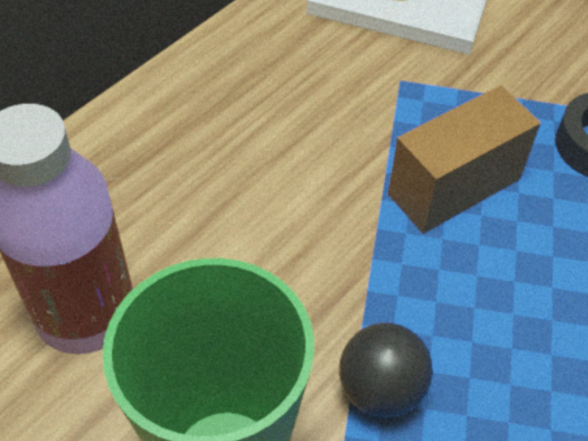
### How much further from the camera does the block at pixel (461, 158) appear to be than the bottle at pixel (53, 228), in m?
0.089m

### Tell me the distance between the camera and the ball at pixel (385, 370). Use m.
0.377m

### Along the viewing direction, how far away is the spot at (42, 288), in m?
0.376m

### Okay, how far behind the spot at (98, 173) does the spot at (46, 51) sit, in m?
0.215m

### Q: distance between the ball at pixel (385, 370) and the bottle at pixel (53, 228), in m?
0.149m

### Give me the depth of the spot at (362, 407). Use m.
0.388m

